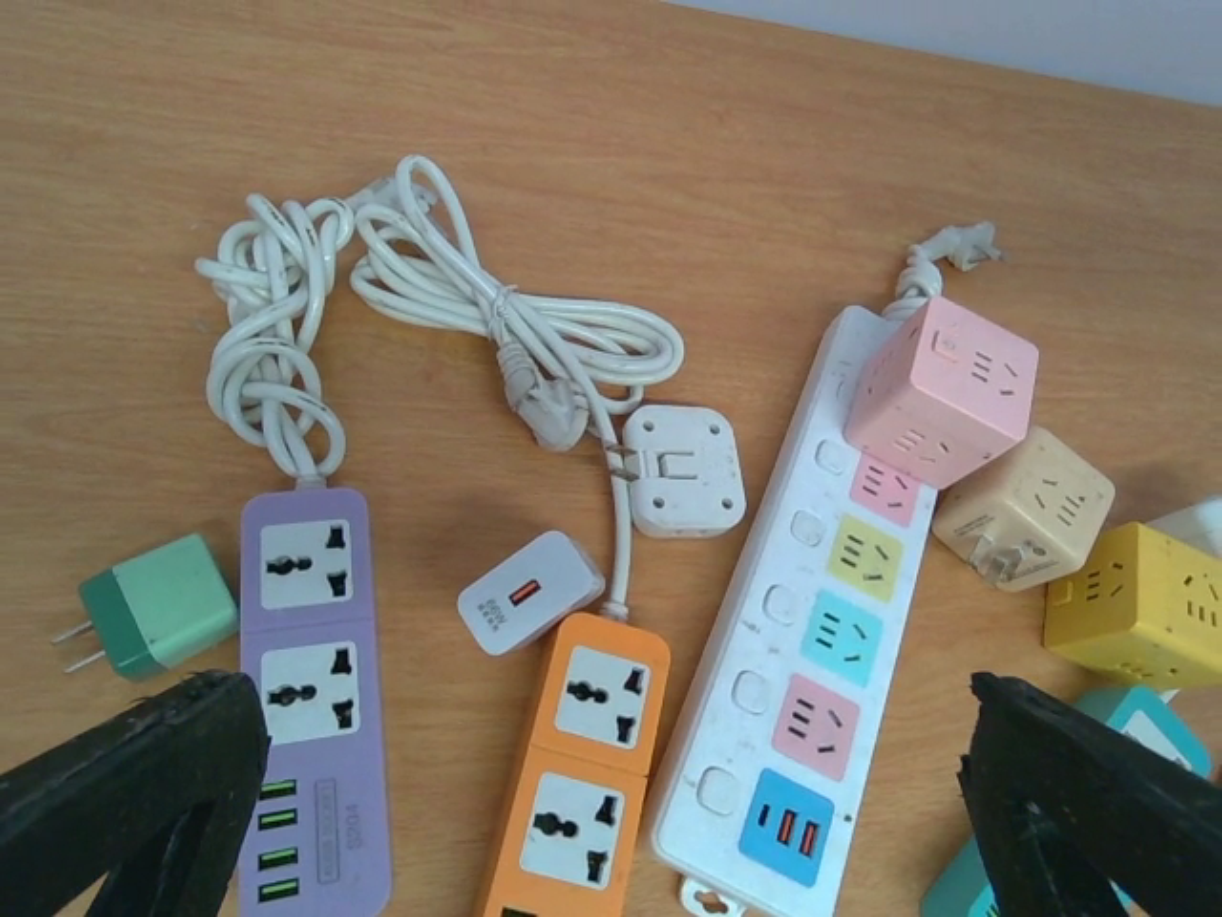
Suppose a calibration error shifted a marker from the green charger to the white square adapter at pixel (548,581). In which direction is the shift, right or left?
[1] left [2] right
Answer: [2]
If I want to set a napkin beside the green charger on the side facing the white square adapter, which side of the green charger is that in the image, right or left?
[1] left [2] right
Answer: [2]
